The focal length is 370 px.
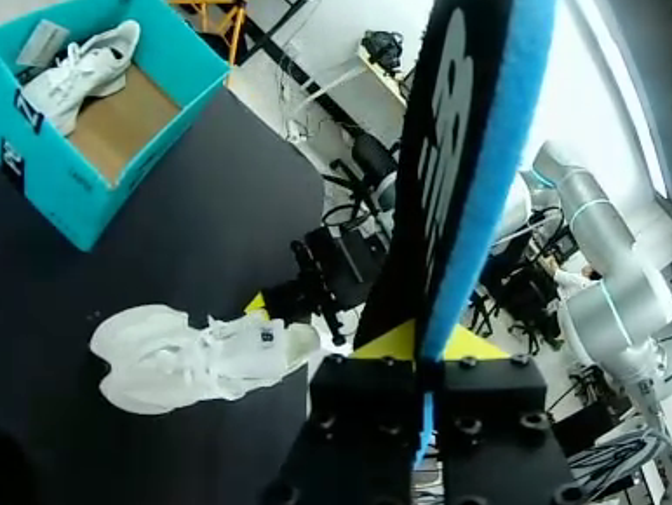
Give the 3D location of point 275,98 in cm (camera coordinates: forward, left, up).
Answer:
(283.9, 54.5, 123.8)

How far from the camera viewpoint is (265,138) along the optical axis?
0.900m

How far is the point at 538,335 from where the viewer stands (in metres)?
4.181

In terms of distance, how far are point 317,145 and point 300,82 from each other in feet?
2.503

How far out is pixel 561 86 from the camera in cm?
288.2

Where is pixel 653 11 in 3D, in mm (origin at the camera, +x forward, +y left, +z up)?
(1869, -2867, 2199)

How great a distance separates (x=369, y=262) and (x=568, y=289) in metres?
4.142

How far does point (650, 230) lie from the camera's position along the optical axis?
149.68 inches

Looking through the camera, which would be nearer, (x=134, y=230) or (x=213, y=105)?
(x=134, y=230)

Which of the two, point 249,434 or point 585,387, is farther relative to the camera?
point 585,387

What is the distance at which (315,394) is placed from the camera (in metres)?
0.084

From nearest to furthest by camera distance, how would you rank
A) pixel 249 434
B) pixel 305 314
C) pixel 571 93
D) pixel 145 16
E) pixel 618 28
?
pixel 305 314 < pixel 249 434 < pixel 145 16 < pixel 618 28 < pixel 571 93

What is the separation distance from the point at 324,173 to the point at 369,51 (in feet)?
3.405

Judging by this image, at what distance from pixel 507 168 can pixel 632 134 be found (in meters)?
4.720

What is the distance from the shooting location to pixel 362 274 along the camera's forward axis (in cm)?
39.9

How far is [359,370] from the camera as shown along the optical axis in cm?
8.7

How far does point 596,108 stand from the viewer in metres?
2.968

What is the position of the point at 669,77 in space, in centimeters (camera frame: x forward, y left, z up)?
(227.4, -337.5, 172.0)

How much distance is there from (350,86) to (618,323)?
3.203 metres

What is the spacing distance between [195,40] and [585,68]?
374.1 centimetres

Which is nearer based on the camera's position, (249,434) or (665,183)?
(249,434)

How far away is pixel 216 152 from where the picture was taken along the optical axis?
736mm

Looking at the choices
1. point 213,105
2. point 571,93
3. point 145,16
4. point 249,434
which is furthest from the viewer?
point 571,93
